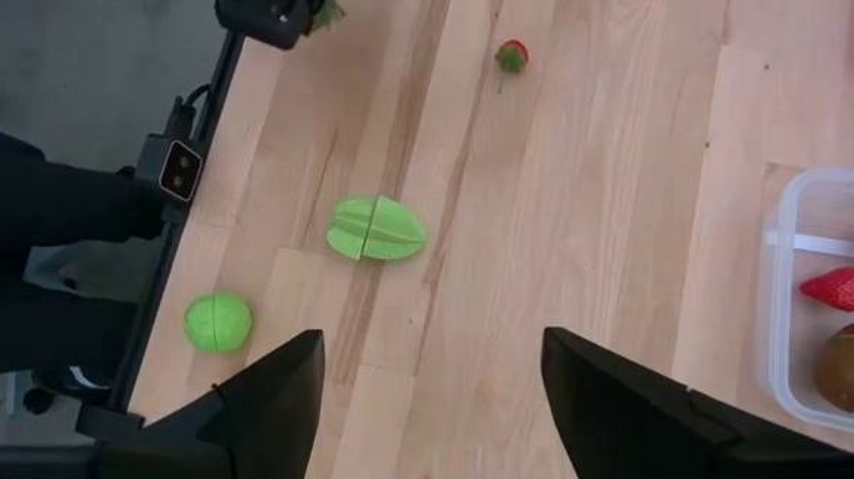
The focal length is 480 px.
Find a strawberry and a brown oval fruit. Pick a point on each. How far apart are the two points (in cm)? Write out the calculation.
Strawberry: pixel (829, 287), depth ≈ 33.5 cm
Brown oval fruit: pixel (835, 359), depth ≈ 31.7 cm
Offset across the image ≈ 5.0 cm
Depth offset = 33.5 - 31.7 = 1.8 cm
Total distance = √(offset across the image² + depth offset²) = √(5.0² + 1.8²) = 5.3 cm
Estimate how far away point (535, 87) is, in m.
0.41
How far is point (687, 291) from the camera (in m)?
0.37
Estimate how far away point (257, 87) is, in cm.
44.2
